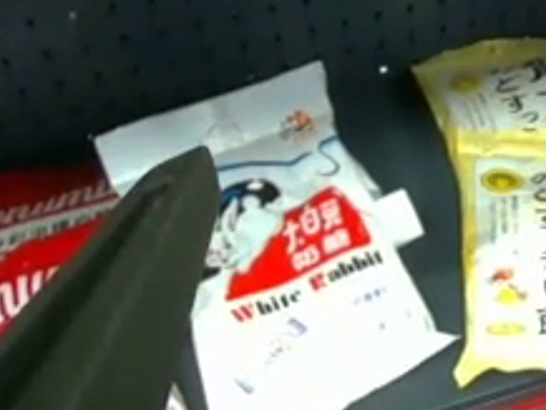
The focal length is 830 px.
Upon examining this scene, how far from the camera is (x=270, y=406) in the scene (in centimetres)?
44.1

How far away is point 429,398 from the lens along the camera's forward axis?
43.6cm

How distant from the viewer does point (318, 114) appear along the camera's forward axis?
1.774ft

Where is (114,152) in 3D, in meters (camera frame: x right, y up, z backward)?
(-0.088, 0.030, -0.522)

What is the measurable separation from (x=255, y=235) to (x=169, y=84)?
0.568 feet

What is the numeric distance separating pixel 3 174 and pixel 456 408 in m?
0.36

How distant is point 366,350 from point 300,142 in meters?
0.14

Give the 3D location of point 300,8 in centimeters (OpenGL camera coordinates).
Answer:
(2.1, 13.5, -58.6)

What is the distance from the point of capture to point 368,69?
2.051 feet

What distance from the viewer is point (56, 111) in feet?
2.01

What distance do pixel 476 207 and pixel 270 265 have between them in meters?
0.13

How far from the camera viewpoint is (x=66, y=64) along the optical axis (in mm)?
592

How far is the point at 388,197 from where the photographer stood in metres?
0.50

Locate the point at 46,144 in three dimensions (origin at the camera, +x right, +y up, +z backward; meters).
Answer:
(-0.150, 0.041, -0.630)

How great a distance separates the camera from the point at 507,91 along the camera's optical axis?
0.57 metres

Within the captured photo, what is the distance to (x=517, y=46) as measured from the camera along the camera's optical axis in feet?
2.01

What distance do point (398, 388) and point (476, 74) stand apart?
26.0cm
